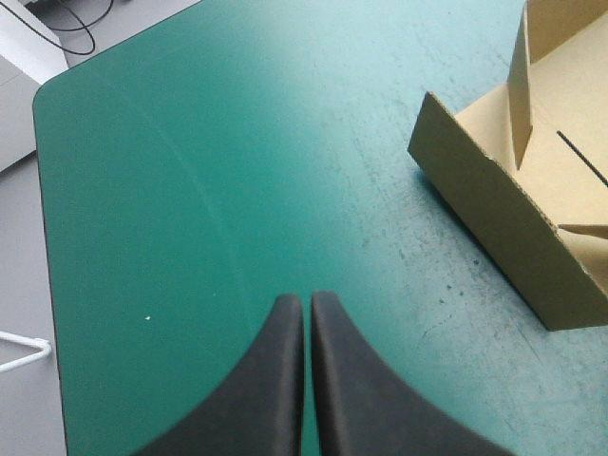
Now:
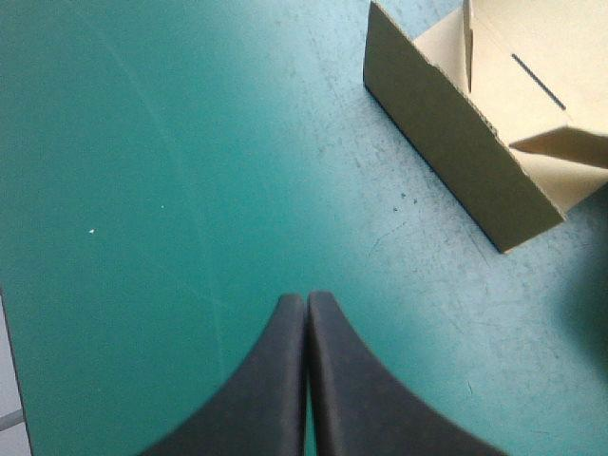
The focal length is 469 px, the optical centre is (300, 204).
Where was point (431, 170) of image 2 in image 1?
[476, 262]
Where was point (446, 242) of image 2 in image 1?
[496, 337]
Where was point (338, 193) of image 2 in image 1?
[383, 283]
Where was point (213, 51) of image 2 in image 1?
[264, 150]
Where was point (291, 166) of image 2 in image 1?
[336, 256]
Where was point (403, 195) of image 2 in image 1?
[448, 287]
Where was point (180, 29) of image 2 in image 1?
[235, 131]
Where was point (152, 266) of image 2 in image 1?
[201, 353]
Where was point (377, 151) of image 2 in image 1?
[421, 243]
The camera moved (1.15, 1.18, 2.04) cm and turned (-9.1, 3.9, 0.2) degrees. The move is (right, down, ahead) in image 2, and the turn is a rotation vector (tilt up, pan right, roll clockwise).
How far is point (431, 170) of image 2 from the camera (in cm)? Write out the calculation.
Same point in image 1: (476, 262)
Lens distortion: small
Corrected for the turn = (476, 262) rotated by (9.1, -3.9, -0.2) degrees = (439, 186)
Shift in y = 186 − 170 = 16 px
Pixels from centre = 186 − 204 = -18 px
Depth = (focal length × move down − pixels from centre × move ahead) / shift = (469 × 1.18 − (-18) × 2.04) / 16 = (553.42 − (-36.72)) / 16 = 590.14 / 16 = 36.9 cm
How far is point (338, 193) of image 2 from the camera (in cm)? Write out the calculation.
Same point in image 1: (383, 283)
Lens distortion: small
Corrected for the turn = (383, 283) rotated by (9.1, -3.9, -0.2) degrees = (350, 207)
Shift in y = 207 − 193 = 14 px
Pixels from centre = 207 − 204 = 3 px
Depth = (focal length × move down − pixels from centre × move ahead) / shift = (469 × 1.18 − 3 × 2.04) / 14 = (553.42 − 6.12) / 14 = 547.3 / 14 = 39.1 cm
